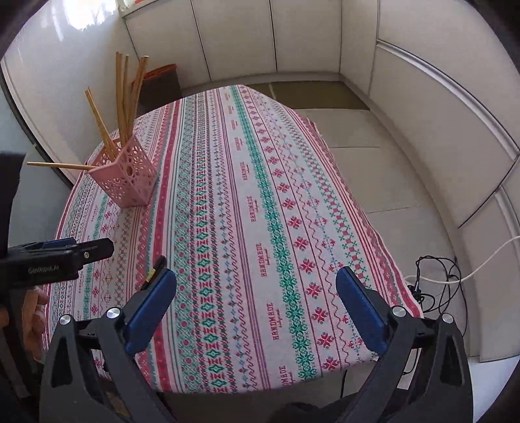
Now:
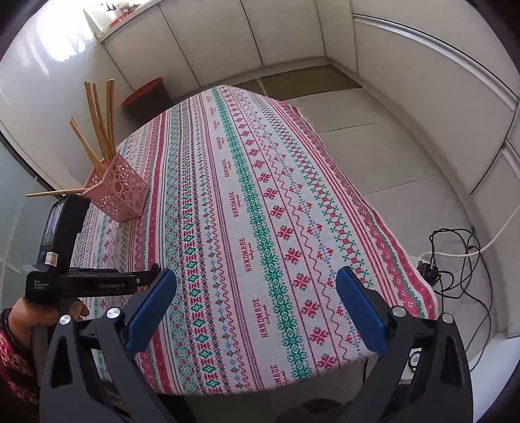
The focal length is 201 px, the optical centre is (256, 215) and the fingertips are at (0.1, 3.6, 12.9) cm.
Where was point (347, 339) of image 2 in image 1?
[349, 345]
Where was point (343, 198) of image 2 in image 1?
[355, 219]
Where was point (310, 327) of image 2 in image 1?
[318, 332]
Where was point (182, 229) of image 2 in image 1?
[195, 226]
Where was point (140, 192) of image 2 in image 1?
[149, 179]
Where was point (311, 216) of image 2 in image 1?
[326, 231]
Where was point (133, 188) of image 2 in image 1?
[143, 174]
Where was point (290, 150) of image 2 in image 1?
[309, 165]
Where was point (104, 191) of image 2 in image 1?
[114, 173]
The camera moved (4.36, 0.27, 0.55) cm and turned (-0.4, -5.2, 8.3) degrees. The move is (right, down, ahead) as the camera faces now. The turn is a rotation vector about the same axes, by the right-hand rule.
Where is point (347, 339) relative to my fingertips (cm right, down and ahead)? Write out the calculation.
Same point in image 1: (349, 345)
Lens distortion: too large to triangulate
Estimated depth ≈ 13.8 cm
Right of the camera ≈ 8.0 cm
Down from the camera ≈ 11.0 cm
From the fingertips = (right, down, depth) − fingertips = (8.0, 11.0, 13.8) − (0.1, 3.6, 12.9) = (7.9, 7.4, 0.9) cm
Between the fingers? no
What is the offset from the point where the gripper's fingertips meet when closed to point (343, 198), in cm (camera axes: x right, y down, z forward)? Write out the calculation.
Same point in image 1: (355, 219)
Lens distortion: too large to triangulate
Estimated depth ≈ 20.7 cm
Right of the camera ≈ 9.6 cm
Down from the camera ≈ -1.8 cm
From the fingertips = (right, down, depth) − fingertips = (9.6, -1.8, 20.7) − (0.1, 3.6, 12.9) = (9.5, -5.4, 7.8) cm
Between the fingers? no
